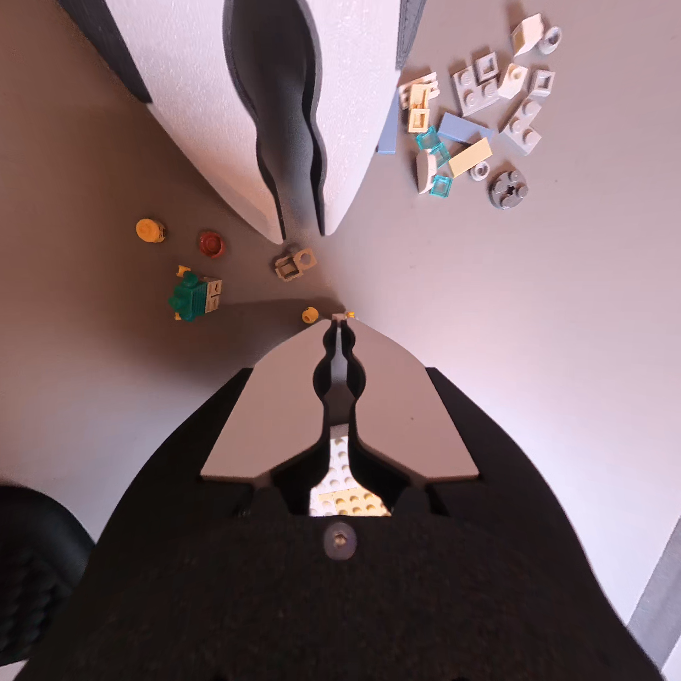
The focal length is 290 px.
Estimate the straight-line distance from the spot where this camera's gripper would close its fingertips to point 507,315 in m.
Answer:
0.091

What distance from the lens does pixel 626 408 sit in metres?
0.170

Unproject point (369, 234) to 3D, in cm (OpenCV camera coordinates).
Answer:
(1.4, -5.2, 14.1)

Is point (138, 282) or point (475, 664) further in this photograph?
point (138, 282)

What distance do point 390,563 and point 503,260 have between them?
14.6 centimetres

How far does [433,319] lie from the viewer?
15.4 centimetres

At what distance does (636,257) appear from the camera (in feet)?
0.478

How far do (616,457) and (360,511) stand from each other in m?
0.164

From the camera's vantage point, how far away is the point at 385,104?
0.276 ft

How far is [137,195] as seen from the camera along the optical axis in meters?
0.135

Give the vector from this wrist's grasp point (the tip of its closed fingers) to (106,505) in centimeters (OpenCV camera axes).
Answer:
(-14.9, 11.4, 3.8)

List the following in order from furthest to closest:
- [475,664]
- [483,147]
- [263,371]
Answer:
[483,147] > [263,371] > [475,664]

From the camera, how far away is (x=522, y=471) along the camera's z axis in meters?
0.065

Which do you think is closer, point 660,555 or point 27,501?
point 27,501

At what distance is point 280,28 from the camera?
11.8 centimetres

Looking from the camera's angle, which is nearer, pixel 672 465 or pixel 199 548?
pixel 199 548

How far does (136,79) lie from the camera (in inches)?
2.71

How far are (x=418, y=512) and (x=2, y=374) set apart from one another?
0.740ft

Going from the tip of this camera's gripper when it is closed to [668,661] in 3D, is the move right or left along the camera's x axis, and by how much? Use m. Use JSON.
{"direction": "right", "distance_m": 0.269}

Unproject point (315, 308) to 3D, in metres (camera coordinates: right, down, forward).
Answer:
(-0.013, -0.017, 0.151)

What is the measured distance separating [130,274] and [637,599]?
0.406 metres

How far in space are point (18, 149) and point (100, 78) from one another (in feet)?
0.164

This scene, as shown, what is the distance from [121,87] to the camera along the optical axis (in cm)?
12.3

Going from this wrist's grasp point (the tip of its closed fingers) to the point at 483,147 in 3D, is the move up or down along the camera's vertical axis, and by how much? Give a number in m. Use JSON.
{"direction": "up", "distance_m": 0.077}

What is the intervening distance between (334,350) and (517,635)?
0.094 m

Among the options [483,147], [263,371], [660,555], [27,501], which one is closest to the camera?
[263,371]

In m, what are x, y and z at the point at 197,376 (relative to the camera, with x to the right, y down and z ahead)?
(-0.080, 0.020, 0.160)
